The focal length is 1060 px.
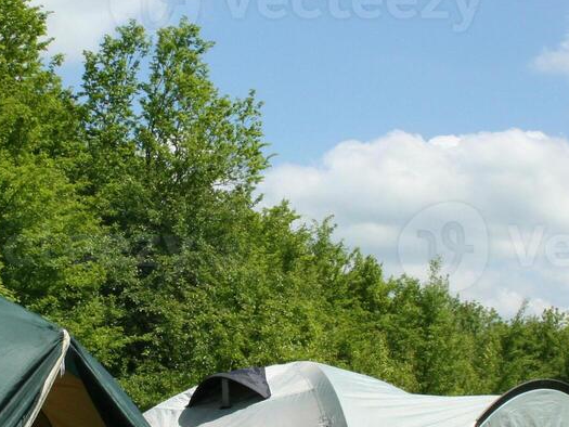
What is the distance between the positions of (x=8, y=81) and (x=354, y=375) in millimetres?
16900

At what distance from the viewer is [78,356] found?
6.18m

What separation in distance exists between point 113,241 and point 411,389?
37.3 ft

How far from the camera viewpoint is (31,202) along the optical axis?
762 inches

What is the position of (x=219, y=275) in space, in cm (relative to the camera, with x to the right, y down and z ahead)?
(-142, 136, 2300)

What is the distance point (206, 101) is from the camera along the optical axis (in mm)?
28021

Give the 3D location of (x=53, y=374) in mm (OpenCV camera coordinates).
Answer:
(-1327, 926, 5962)

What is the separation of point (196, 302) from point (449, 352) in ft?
41.9

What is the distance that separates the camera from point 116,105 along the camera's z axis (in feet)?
92.7

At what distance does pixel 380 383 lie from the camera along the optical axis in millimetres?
9014

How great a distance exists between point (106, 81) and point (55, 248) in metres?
10.4

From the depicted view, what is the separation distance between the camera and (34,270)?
18.7 meters

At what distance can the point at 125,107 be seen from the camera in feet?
92.5

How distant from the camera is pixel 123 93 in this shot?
28.3m

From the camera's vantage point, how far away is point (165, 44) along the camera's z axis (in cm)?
2829

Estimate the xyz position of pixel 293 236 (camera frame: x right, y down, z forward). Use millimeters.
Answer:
(215, 689, 30935)

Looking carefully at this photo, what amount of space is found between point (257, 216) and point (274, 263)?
1787 millimetres
